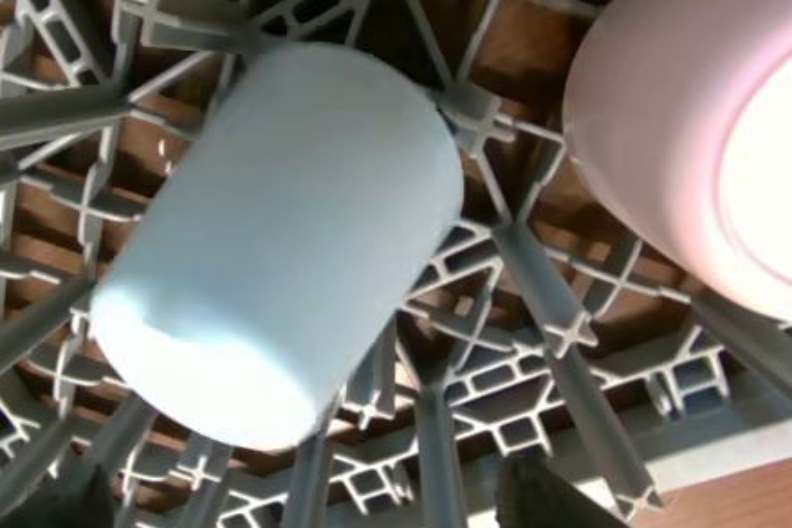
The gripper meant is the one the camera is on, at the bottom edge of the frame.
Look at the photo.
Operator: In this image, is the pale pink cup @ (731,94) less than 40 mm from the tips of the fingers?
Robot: nope
